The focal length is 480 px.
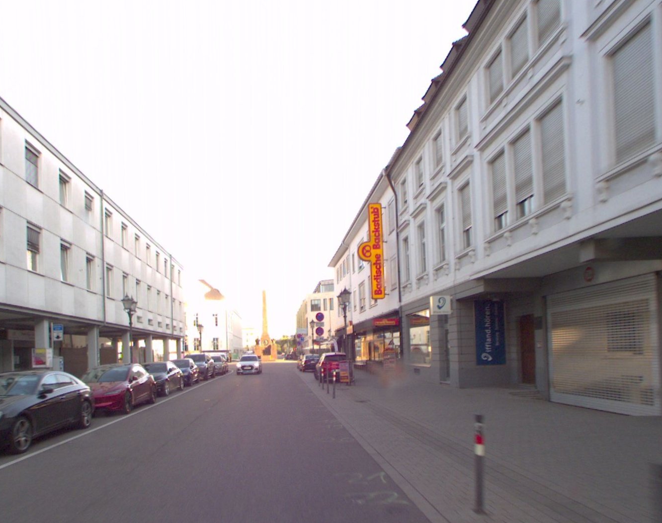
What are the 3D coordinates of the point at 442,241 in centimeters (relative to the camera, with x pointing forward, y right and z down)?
(2123, 446, -68)

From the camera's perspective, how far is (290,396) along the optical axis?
16527 millimetres

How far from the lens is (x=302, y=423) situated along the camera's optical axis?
10333 mm

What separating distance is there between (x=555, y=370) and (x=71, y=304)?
21.6 m

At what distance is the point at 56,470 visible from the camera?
19.5 feet

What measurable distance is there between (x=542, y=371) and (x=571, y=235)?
6.47 meters

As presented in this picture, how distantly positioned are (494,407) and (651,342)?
3.68 meters

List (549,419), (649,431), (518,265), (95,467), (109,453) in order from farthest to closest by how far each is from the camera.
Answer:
(518,265), (549,419), (649,431), (109,453), (95,467)

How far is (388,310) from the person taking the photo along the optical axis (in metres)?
29.8

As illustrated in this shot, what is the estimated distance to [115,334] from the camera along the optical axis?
3756 centimetres

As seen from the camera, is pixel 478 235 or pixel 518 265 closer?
pixel 518 265

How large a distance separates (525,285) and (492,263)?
1.58 m

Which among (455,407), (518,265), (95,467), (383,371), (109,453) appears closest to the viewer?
(95,467)

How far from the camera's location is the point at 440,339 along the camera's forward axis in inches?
812

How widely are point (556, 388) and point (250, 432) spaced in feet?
36.7

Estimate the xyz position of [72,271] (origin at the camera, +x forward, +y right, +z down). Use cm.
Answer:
(2390, -1348, 47)

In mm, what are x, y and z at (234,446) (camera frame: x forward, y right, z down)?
(7472, -1603, 3004)

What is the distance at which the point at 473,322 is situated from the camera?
18718mm

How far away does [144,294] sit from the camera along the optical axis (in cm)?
3700

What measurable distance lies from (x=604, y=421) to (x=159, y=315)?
38.0 metres

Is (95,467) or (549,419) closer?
(95,467)

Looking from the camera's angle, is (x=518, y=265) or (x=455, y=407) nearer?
(x=455, y=407)

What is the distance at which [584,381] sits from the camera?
635 inches
